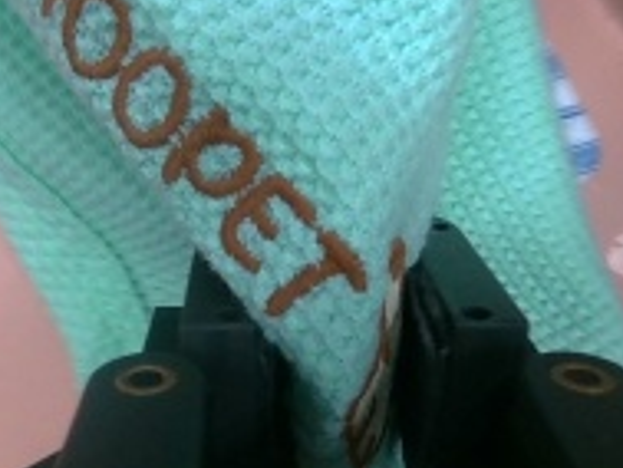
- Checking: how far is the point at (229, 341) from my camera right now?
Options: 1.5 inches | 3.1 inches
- 3.1 inches
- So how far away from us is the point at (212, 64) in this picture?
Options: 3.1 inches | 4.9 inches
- 3.1 inches
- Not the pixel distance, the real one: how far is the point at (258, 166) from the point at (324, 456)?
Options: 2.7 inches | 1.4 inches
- 1.4 inches
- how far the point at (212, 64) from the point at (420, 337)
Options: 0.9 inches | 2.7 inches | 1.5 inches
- 1.5 inches
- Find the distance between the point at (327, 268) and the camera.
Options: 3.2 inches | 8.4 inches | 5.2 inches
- 3.2 inches
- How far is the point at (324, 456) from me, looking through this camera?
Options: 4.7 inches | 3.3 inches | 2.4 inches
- 3.3 inches
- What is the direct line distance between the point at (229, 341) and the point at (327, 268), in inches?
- 0.5 inches
